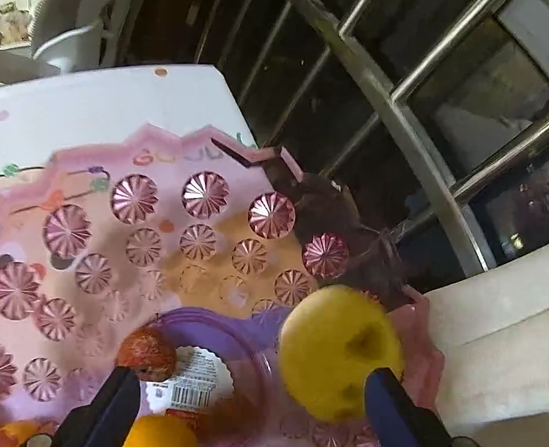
Seen from the camera, of pixel (66, 90) and the yellow pear at (340, 351) the further one is pixel (66, 90).
Seen from the camera, of pixel (71, 20) and pixel (504, 306) the further one is pixel (71, 20).
Seen from the camera, of pixel (36, 80) and pixel (214, 175) the further one is pixel (36, 80).
Seen from the camera, of pixel (396, 303) and pixel (195, 446) the further one is pixel (396, 303).
The distance from pixel (71, 20) to the yellow pear at (340, 351) is 0.503 m.
Taking depth into account, pixel (66, 90) and pixel (504, 306) are 0.363 m apart.
